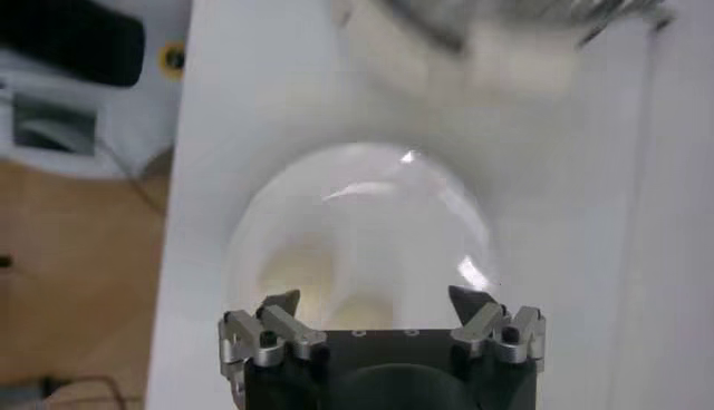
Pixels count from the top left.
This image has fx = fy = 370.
(1) does the round white plate located at [368, 199] sit closer to the lens than the white table located at [625, 224] does
[A] No
[B] Yes
Solution: [B] Yes
(2) How far away from the viewer does the point at [28, 56] sit?
[A] 3.7 in
[B] 7.6 in
[C] 15.5 in
[D] 31.6 in
Solution: [D] 31.6 in
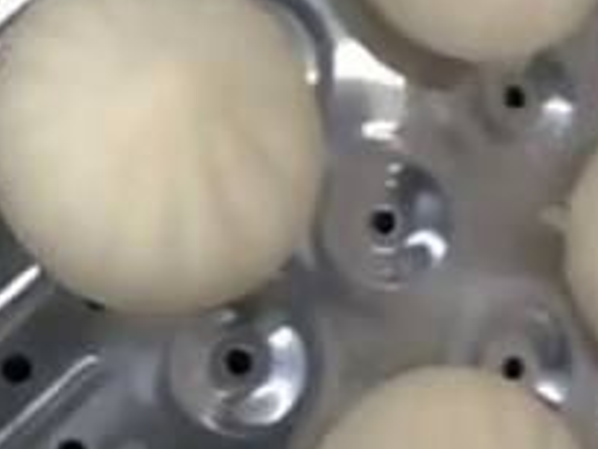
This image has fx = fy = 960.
(3) does the buns located at [147, 132] sit closer to the lens than the point at [4, 275] does
[A] Yes
[B] No
Solution: [A] Yes
(4) How far away from the viewer does the point at [214, 88] sit?
[A] 7.7 in
[B] 16.8 in
Solution: [A] 7.7 in
